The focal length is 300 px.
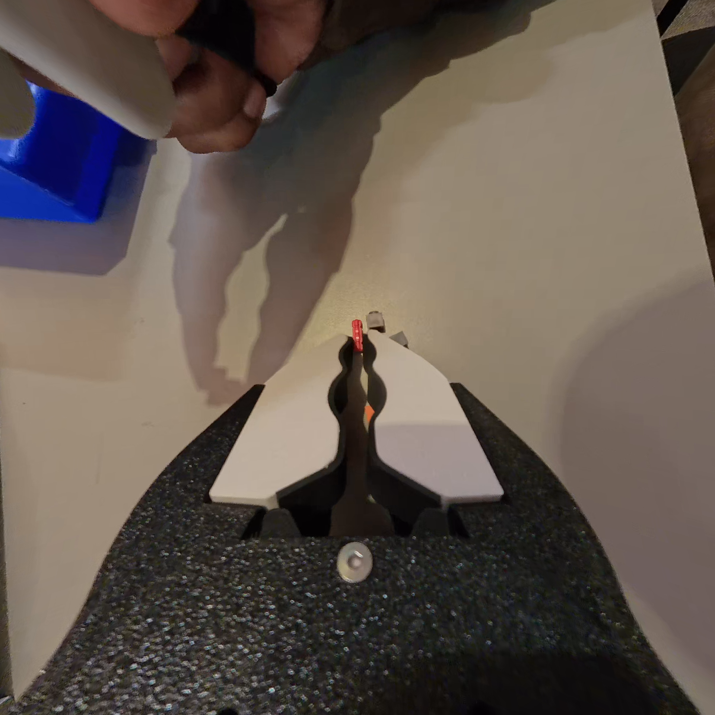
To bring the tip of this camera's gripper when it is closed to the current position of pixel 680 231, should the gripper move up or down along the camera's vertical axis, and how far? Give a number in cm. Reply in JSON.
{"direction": "up", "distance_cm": 5.0}

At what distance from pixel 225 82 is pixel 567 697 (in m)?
0.18

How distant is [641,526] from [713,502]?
30 millimetres

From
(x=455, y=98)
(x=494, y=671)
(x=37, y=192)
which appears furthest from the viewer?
(x=455, y=98)

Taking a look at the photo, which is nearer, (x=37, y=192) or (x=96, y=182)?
(x=37, y=192)

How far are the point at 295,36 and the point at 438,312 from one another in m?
0.13

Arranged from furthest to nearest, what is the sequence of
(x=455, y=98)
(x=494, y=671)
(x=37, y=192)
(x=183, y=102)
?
(x=455, y=98), (x=37, y=192), (x=183, y=102), (x=494, y=671)

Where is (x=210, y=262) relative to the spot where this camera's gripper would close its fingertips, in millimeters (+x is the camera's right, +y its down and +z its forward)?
(-79, -42, 18)

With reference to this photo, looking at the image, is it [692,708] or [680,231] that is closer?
[692,708]

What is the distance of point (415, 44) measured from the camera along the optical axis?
0.17m

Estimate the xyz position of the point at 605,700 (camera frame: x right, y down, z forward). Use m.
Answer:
(0.031, 0.042, 0.037)

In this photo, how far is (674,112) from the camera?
5.91 inches

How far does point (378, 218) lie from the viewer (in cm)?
15.7

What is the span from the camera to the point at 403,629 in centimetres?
4.3

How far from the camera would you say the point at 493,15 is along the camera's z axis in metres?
0.17

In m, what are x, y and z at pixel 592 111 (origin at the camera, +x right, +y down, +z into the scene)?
(0.121, -0.127, 0.155)

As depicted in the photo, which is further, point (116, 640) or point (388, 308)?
point (388, 308)

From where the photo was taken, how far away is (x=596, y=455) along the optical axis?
128 mm

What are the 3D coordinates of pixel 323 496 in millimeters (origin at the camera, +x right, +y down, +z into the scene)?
(-8, 33, 72)

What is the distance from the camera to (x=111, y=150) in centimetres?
16.8

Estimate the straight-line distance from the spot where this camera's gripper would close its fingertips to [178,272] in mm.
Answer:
105

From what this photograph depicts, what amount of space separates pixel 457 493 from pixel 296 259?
0.14 metres

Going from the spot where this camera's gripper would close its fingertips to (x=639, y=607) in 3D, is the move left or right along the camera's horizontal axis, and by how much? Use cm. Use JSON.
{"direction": "right", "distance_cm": 11.2}

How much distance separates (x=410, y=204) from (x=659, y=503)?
17.3 cm

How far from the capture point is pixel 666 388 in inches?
5.12

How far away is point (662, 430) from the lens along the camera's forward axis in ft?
0.42

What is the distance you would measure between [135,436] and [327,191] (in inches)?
6.32
